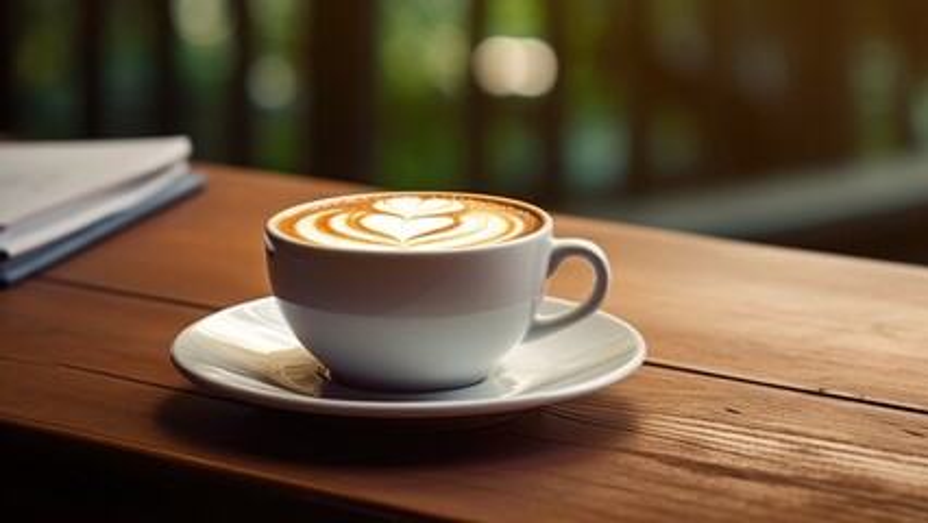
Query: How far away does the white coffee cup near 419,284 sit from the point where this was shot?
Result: About 0.926 m.
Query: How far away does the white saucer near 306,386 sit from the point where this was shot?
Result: About 0.957 m.
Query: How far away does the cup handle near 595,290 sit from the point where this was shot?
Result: About 0.972 m.
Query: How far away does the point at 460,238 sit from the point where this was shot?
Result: About 0.949 m.
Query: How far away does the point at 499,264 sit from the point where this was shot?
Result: About 0.937 m.
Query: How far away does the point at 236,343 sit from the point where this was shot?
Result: About 0.995 m.
